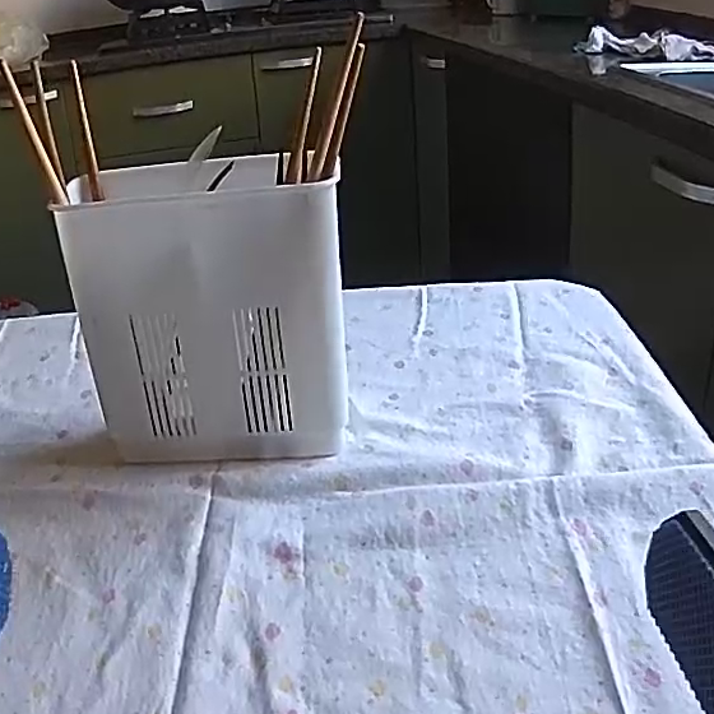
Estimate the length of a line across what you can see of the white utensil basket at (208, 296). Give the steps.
Physical size: about 13.6 cm
Edges: (79, 315), (342, 303)
Apparent size = sqrt((342 - 79)^2 + (315 - 303)^2) = 263 px
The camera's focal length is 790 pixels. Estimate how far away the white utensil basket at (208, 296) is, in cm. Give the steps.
Depth = focal length * physical size / apparent size = 790 * 13.6 / 263 = 40.9 cm
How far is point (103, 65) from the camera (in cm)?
180.0
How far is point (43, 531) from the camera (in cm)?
38.8
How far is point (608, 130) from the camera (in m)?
1.005
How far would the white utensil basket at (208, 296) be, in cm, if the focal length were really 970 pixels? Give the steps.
Depth = focal length * physical size / apparent size = 970 * 13.6 / 263 = 50.2 cm
